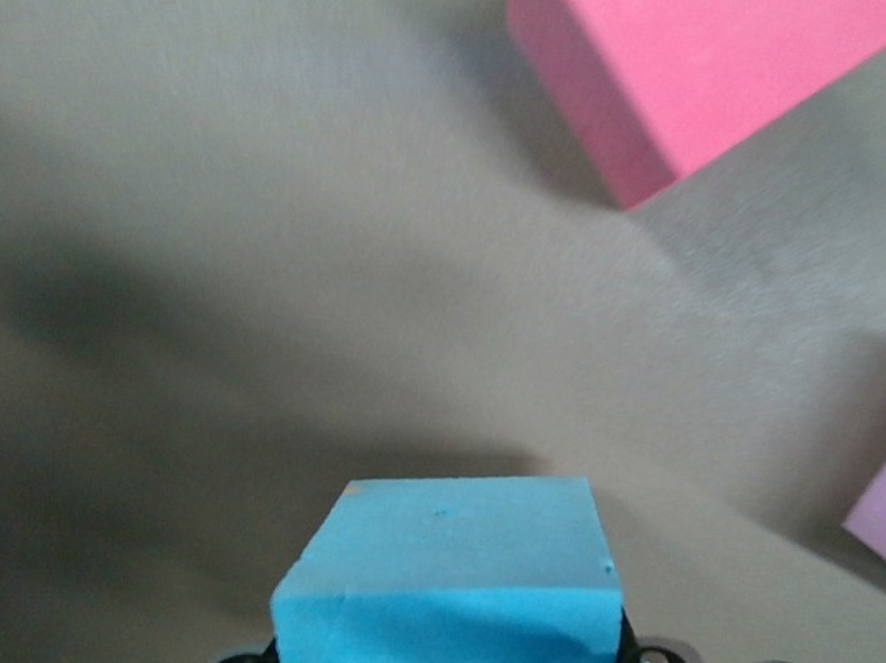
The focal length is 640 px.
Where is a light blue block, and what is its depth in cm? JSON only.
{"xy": [448, 611], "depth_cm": 11.0}
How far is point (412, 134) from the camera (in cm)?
17.5
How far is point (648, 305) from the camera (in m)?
0.18
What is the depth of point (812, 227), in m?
0.18
